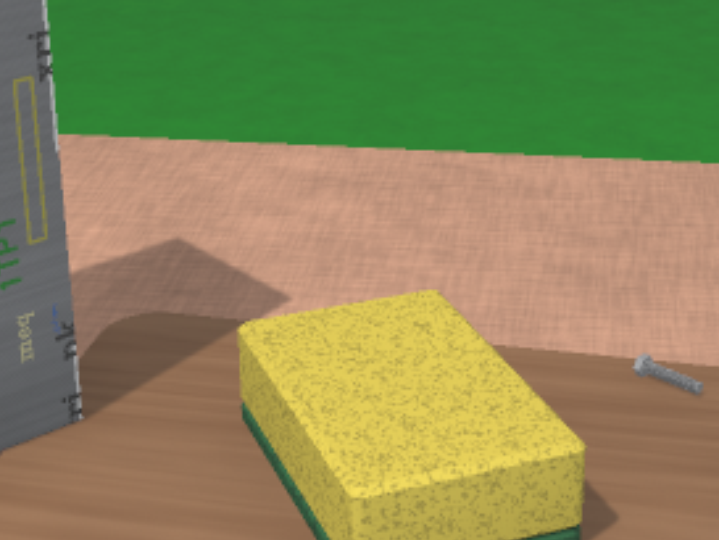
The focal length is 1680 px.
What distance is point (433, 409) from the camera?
434 mm

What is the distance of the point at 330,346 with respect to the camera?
467 millimetres

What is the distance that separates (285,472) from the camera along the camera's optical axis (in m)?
0.457

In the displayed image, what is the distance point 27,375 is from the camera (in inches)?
18.72

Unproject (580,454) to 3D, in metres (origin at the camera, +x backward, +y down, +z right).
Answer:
(-0.419, 0.046, 0.055)

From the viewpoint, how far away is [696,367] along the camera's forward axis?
520 millimetres

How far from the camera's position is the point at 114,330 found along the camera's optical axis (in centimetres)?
54.6

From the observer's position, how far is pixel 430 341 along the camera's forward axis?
469mm

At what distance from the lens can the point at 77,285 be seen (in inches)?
22.85

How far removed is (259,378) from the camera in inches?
18.34
